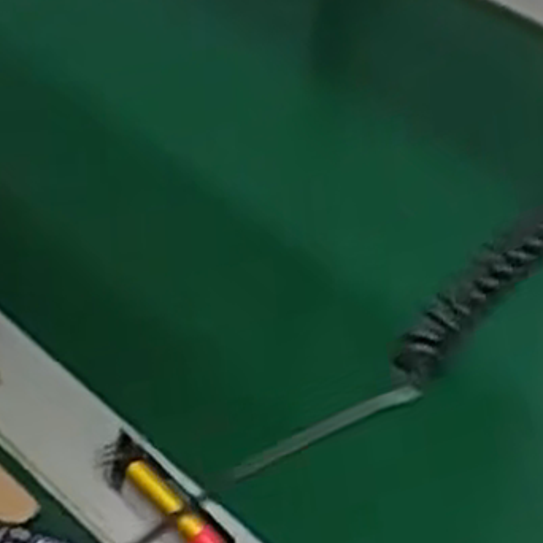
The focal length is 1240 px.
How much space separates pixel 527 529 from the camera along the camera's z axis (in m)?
0.924

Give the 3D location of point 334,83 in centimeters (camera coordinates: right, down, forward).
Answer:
(4.9, -14.7, 96.7)

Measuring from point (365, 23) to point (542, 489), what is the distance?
36.8 centimetres

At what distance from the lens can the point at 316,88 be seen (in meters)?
0.972

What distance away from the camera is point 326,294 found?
2.322ft

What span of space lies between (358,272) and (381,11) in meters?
0.270

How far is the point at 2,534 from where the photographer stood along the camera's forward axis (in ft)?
1.379

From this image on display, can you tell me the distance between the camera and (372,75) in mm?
944

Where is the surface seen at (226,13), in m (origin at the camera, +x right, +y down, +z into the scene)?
(-0.034, -0.195, 0.933)

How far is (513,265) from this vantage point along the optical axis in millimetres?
204

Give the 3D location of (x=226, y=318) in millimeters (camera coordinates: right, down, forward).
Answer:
(-26, 27, 707)

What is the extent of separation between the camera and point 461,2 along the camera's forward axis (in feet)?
2.797

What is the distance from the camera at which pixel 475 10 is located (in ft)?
2.791

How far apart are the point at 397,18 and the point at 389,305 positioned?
0.262 metres

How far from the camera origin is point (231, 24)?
37.06 inches
